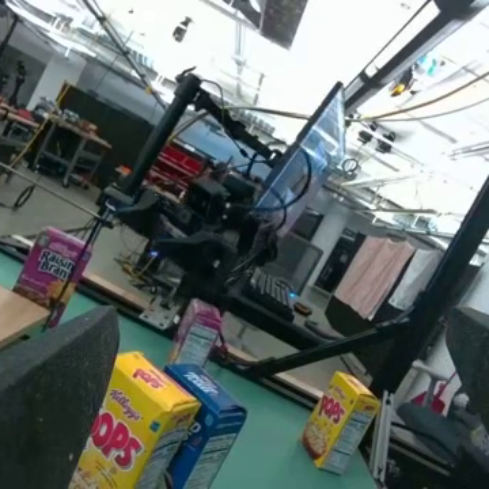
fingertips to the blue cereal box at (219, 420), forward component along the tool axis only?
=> Something like 17.9 cm.
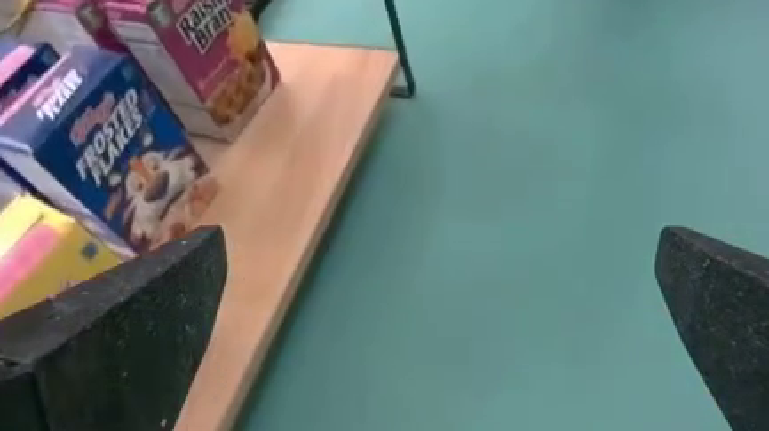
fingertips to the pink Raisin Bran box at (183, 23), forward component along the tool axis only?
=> Something like 26.2 cm.
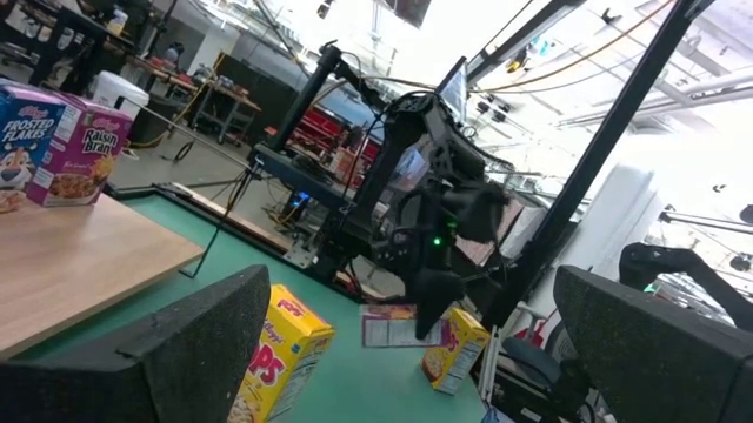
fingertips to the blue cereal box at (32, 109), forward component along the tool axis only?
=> Something like 26.4 cm.
